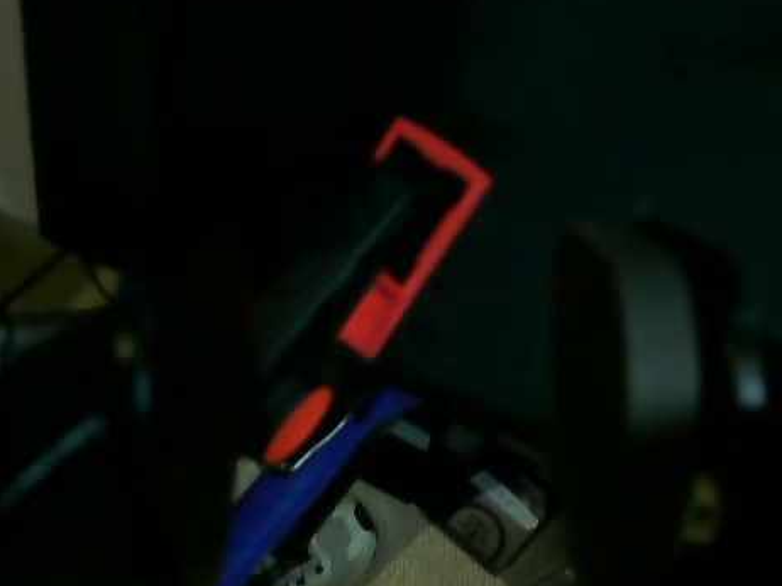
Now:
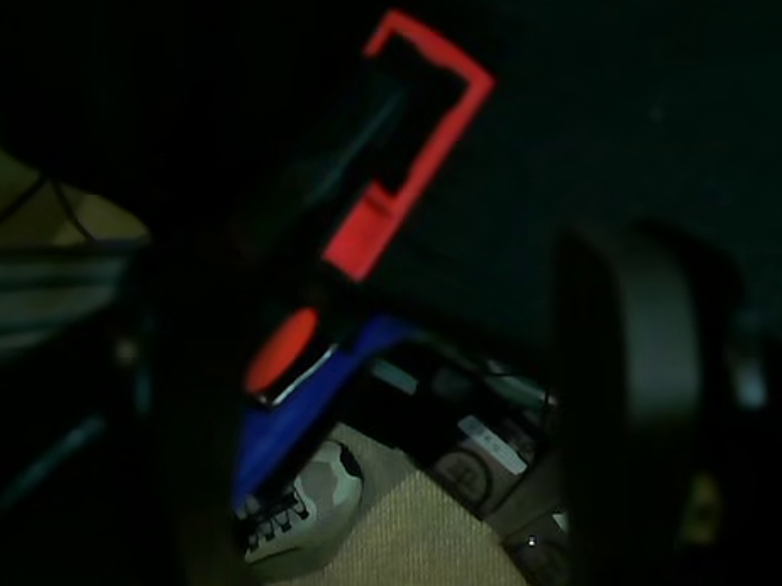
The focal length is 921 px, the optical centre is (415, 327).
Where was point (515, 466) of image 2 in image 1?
[527, 521]
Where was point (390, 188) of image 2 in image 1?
[398, 277]
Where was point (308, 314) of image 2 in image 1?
[325, 390]
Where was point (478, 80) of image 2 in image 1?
[477, 180]
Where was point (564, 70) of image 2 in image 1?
[557, 167]
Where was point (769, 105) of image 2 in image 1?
[744, 200]
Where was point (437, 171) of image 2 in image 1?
[441, 258]
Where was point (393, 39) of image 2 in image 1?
[400, 144]
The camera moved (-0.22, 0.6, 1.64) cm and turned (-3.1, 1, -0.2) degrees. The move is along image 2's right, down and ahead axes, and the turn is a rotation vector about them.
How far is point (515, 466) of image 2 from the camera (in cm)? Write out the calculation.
In image 1: (527, 521)
Lens distortion: small
Without the rotation = (527, 521) rotated by (3.1, -1, 0.2) degrees = (509, 470)
Parallax in x = 509 - 515 = -6 px, too small to triangulate
Depth ≈ 90.8 cm
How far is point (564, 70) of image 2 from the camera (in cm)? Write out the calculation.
In image 1: (557, 167)
Lens distortion: small
Without the rotation = (557, 167) rotated by (3.1, -1, 0.2) degrees = (543, 116)
Parallax in y = 116 - 70 = 46 px
Pixels from centre = 116 - 327 = -211 px
Depth = (focal length · move down - pixels from centre · move ahead) / parallax = (921 · 0.6 - (-211) · 1.64) / 46 = (552.6 - (-346.04)) / 46 = 898.64 / 46 = 19.5 cm
